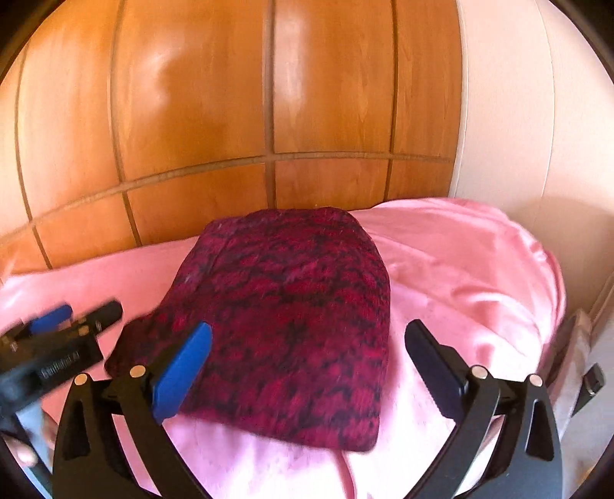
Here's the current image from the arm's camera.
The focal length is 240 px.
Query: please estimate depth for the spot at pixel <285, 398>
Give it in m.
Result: It's 0.113 m away.
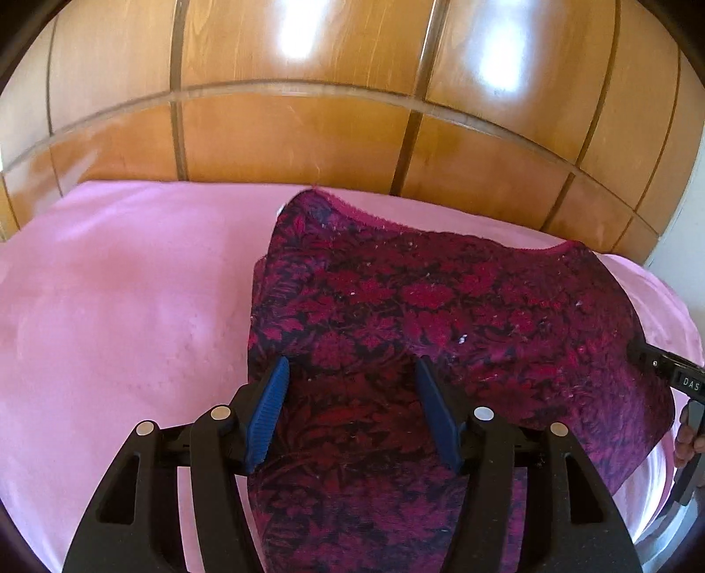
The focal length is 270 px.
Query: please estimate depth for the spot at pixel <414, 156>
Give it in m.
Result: It's 0.400 m away.
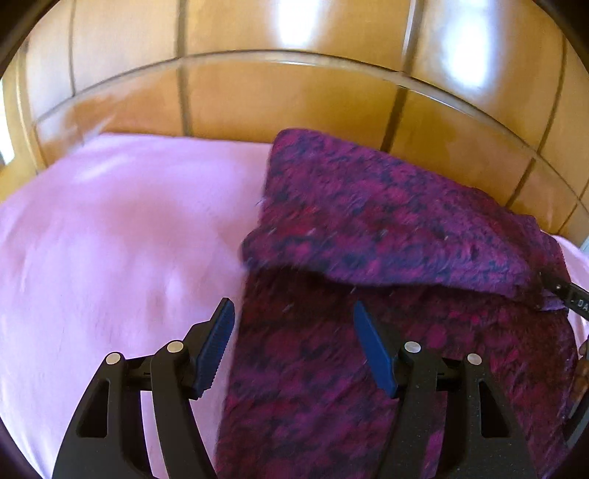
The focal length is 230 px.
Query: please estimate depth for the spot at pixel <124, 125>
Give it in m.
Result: It's 0.362 m away.
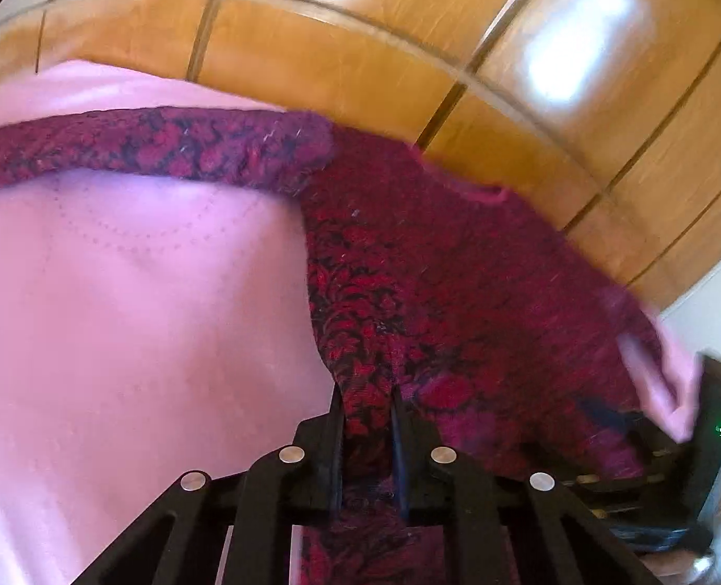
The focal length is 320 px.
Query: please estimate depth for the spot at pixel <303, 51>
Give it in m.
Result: It's 0.347 m away.
